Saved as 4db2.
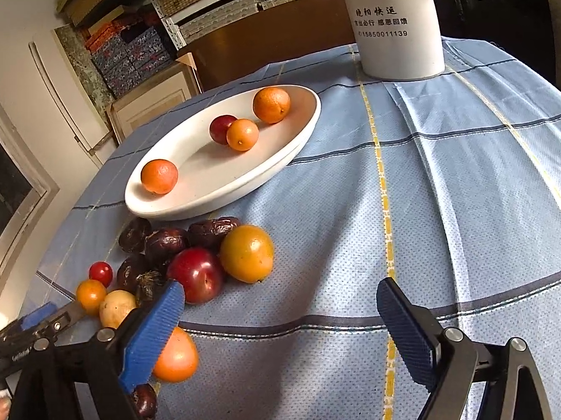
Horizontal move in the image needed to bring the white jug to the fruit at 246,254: left.
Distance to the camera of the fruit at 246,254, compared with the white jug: closer.
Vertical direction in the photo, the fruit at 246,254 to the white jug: up.
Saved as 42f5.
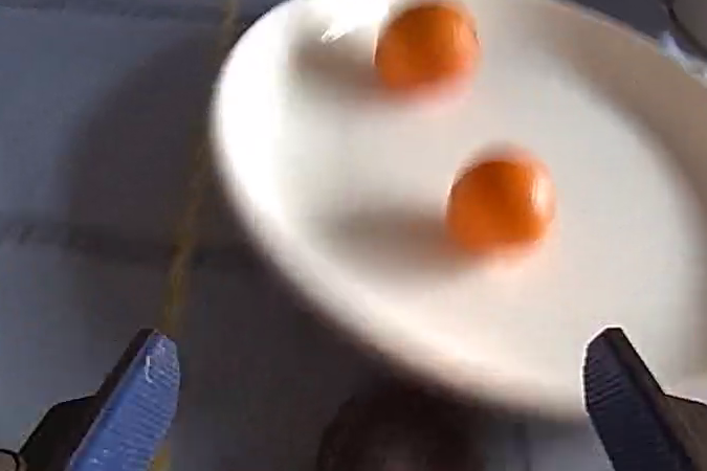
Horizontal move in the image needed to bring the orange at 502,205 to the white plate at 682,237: right.
